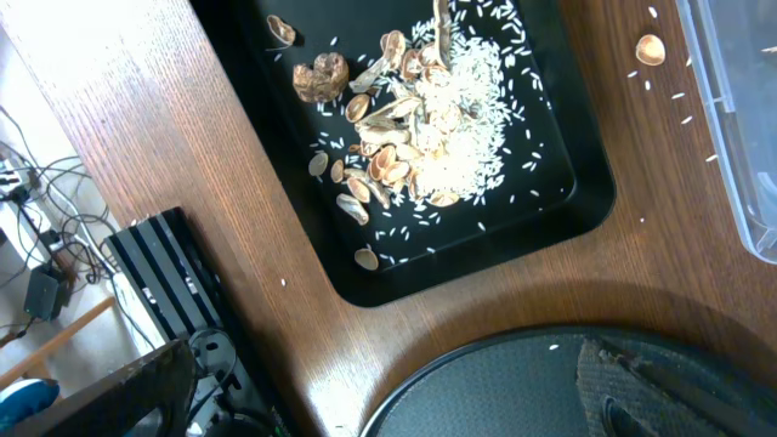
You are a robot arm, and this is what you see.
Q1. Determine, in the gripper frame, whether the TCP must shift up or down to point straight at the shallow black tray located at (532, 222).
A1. down

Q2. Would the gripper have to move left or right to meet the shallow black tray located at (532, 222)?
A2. right

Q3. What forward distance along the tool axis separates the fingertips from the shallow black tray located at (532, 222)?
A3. 178 millimeters

